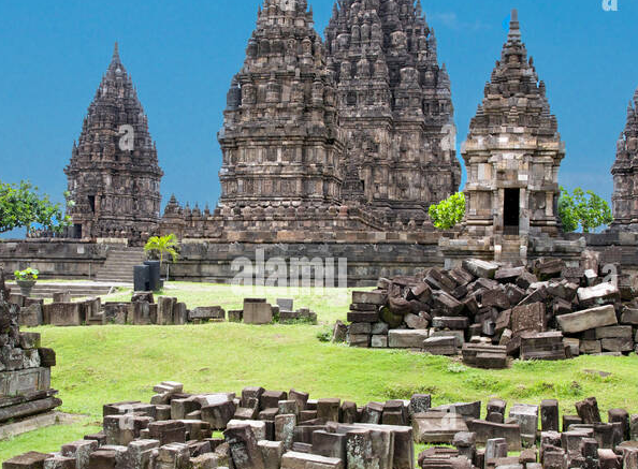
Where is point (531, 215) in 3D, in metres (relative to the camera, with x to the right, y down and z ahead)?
(6.12, -0.52, 26.16)

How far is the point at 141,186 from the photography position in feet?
200

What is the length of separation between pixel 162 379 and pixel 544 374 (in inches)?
234

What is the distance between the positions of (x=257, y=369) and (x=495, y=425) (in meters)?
5.66

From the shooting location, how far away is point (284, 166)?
134 ft

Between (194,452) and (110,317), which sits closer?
(194,452)

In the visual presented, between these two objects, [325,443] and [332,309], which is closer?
[325,443]

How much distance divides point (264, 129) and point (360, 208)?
5.76 m

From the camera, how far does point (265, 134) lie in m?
41.1

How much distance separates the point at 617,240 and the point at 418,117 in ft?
71.4

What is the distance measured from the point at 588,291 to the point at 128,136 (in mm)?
49026

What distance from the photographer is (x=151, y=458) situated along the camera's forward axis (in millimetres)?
7599

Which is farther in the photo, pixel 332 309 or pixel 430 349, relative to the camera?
pixel 332 309

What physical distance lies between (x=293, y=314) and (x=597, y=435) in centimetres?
1068

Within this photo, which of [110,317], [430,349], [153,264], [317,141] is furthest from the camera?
[317,141]

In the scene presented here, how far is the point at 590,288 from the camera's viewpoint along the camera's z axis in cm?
1577

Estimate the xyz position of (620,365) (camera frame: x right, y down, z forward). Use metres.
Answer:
(4.57, 2.00, 13.54)

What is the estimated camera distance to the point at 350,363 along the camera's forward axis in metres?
14.1

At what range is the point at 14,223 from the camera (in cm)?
4823

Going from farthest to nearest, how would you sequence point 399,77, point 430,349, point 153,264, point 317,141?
point 399,77, point 317,141, point 153,264, point 430,349

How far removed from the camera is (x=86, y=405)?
41.0 feet

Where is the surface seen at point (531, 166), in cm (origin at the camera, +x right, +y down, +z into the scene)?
(609, -190, 2621)

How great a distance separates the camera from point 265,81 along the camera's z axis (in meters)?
41.6
